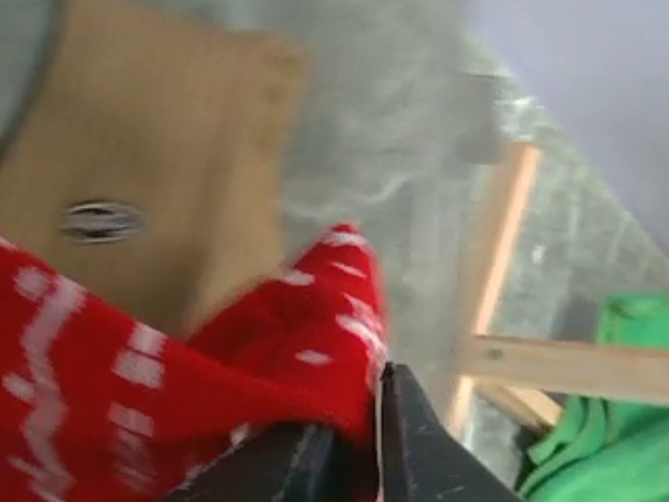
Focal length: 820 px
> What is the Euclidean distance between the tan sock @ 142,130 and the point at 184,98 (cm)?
1.8
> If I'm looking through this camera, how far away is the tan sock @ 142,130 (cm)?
27.9
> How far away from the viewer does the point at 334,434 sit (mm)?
108
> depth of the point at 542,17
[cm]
46.2
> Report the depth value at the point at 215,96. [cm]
28.8
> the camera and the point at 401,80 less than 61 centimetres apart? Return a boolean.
true
